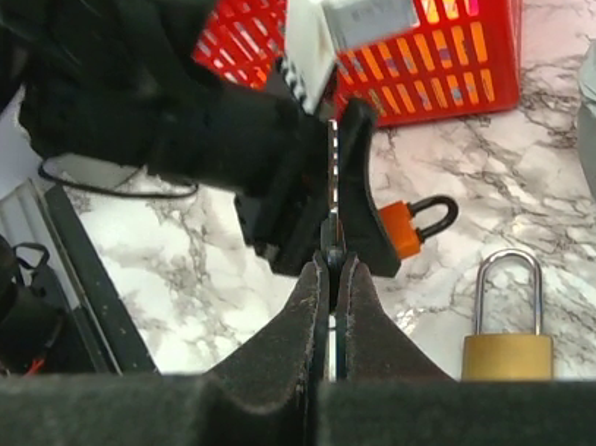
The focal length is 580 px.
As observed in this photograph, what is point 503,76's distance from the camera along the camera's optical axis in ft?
1.476

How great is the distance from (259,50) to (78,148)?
0.855 ft

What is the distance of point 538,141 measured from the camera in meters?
0.458

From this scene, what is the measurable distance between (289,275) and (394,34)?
0.132 m

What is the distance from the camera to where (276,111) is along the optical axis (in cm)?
28.0

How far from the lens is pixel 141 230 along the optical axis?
628 millimetres

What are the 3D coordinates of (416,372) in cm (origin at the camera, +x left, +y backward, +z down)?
(-1.7, -8.0, 2.1)

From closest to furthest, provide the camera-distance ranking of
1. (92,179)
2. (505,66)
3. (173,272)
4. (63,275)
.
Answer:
(505,66), (173,272), (63,275), (92,179)

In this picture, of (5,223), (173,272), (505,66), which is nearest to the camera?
(505,66)

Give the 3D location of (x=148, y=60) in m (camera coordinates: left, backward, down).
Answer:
(0.057, -0.224, -0.062)

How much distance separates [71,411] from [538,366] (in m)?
0.352

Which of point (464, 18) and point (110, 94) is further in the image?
point (464, 18)

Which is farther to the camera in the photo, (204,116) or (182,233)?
(182,233)

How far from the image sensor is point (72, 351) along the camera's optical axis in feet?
1.831

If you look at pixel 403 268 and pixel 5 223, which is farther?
pixel 5 223

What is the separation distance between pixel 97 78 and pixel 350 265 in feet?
0.494

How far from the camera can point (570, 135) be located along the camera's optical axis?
17.61 inches

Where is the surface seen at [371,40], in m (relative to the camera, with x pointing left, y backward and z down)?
(-0.034, -0.262, -0.085)

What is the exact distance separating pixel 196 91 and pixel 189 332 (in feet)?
0.971

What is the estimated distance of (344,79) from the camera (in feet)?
1.625

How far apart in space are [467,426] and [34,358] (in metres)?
0.596

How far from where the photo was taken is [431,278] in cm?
43.0

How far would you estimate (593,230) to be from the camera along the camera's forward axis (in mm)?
391
